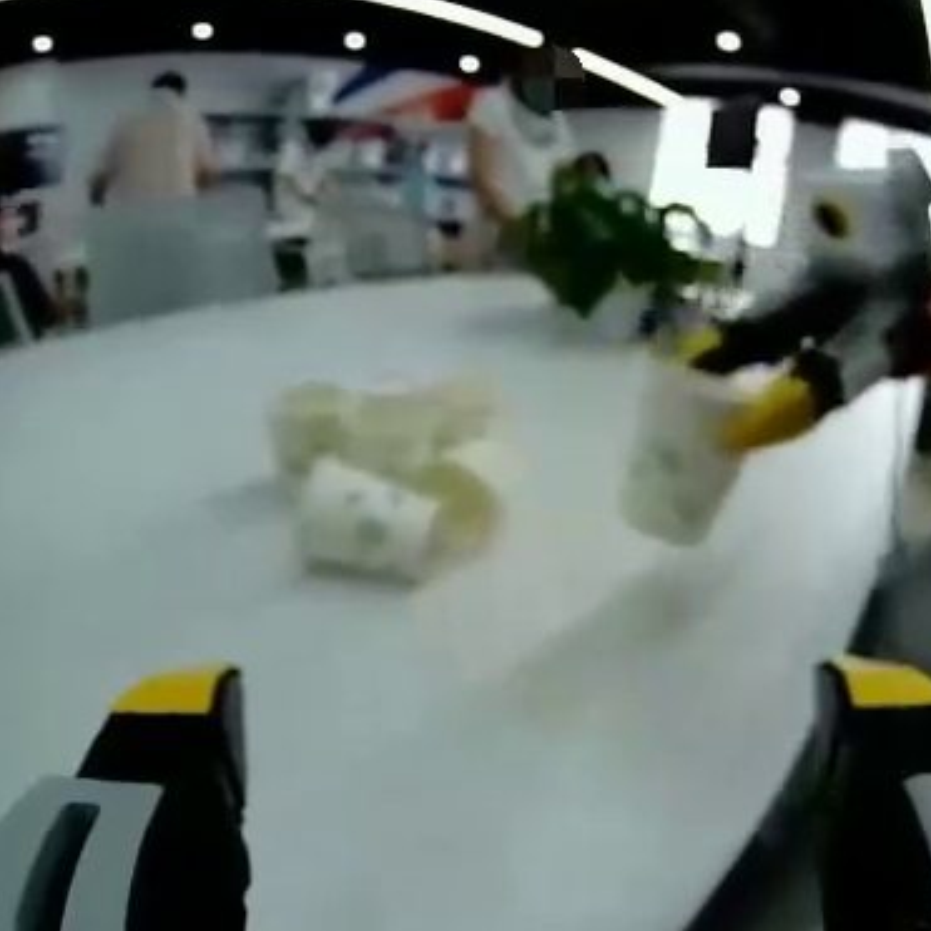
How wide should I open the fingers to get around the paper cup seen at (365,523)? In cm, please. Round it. 6 cm.
